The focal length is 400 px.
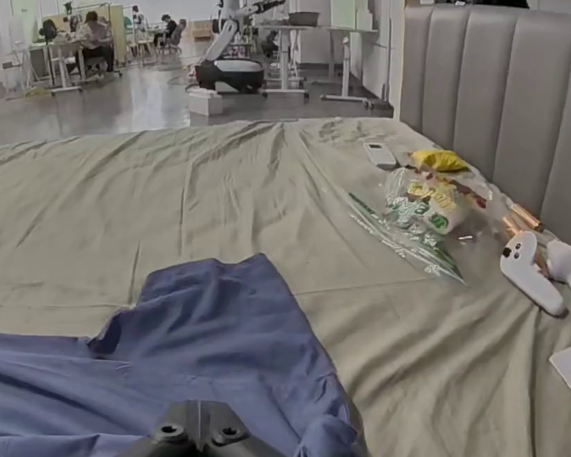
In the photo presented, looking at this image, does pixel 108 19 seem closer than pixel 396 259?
No

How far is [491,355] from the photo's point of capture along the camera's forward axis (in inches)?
14.61

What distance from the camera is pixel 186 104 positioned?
3613 millimetres

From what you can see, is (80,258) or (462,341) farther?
(80,258)

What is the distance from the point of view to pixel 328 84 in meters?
4.530

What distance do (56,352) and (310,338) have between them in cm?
25.7

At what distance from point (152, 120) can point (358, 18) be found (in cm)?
213.7

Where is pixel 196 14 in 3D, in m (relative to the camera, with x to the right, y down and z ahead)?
(-1.483, -3.966, 6.471)

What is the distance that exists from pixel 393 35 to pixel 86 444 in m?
3.558

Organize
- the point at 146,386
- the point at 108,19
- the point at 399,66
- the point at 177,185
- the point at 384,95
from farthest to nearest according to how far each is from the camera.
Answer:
the point at 108,19, the point at 384,95, the point at 399,66, the point at 177,185, the point at 146,386

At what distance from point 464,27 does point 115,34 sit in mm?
6283

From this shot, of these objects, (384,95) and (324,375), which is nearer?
(324,375)

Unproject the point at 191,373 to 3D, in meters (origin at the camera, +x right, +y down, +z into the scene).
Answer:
(-0.082, 0.133, 0.338)

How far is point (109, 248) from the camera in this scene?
509 millimetres

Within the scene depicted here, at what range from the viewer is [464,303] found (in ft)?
1.454

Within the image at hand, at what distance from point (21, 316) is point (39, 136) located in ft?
10.482

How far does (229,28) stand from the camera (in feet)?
12.038

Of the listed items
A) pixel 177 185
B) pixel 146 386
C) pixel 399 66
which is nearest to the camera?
pixel 146 386

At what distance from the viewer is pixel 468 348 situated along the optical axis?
380mm

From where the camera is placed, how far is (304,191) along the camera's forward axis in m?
0.686

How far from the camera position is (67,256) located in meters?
0.484

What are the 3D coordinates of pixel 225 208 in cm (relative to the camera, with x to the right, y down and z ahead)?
(-9.5, -3.2, 62.7)

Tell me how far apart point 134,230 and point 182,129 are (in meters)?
0.559
